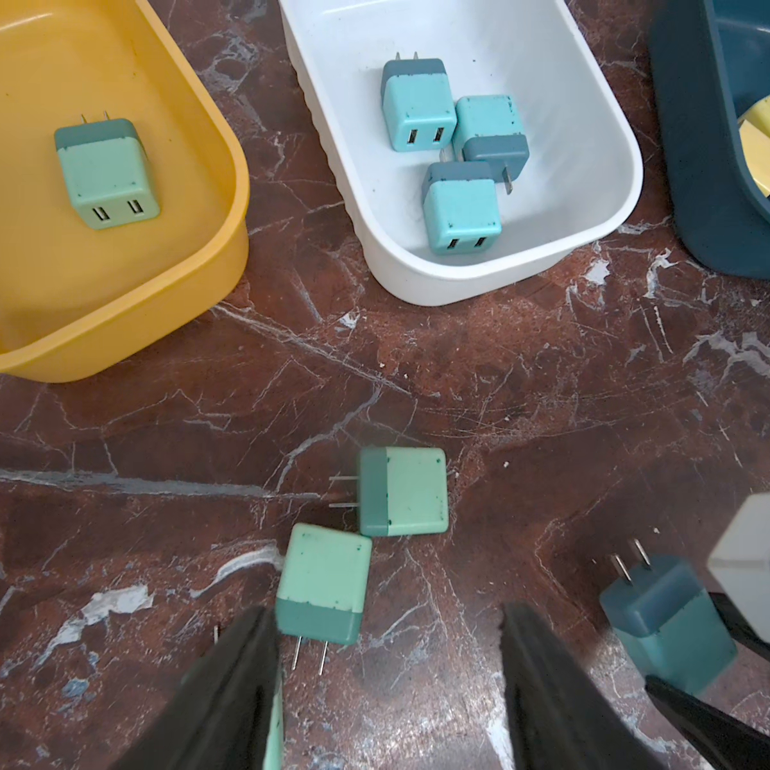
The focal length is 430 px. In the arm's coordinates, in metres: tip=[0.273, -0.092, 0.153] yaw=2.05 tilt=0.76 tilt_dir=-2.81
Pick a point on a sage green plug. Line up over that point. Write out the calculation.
Sage green plug: at (319, 600)
Going straight down, the gripper lands at: (355, 567)
Error right in the picture ~ -0.016 m
Error up in the picture ~ -0.013 m
Picture right, in the arm's axes = (cos(yaw), sin(yaw)) = (cos(2.05), sin(2.05)) = (-0.461, 0.887)
Picture up, in the arm's axes = (-sin(yaw), cos(yaw)) = (-0.887, -0.461)
Move = error right * picture right + error up * picture up = -0.016 * (-0.461, 0.887) + (-0.013) * (-0.887, -0.461) = (0.019, -0.008) m
Target = tip + move = (0.273, -0.092) + (0.019, -0.008) = (0.292, -0.100) m
Length of the move = sqrt(0.019**2 + (-0.008)**2) = 0.021 m
Lined up to begin with (within 0.02 m)? 0.021 >= 0.02, so no
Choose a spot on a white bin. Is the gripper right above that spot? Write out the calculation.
White bin: at (512, 46)
Going straight down, the gripper lands at: (355, 567)
Error right in the picture ~ 0.101 m
Error up in the picture ~ 0.310 m
Picture right, in the arm's axes = (cos(yaw), sin(yaw)) = (cos(2.05), sin(2.05)) = (-0.461, 0.887)
Picture up, in the arm's axes = (-sin(yaw), cos(yaw)) = (-0.887, -0.461)
Move = error right * picture right + error up * picture up = 0.101 * (-0.461, 0.887) + 0.310 * (-0.887, -0.461) = (-0.322, -0.053) m
Target = tip + move = (0.273, -0.092) + (-0.322, -0.053) = (-0.049, -0.145) m
Length of the move = sqrt((-0.322)**2 + (-0.053)**2) = 0.326 m
Lined up (within 0.02 m)? 0.326 >= 0.02, so no
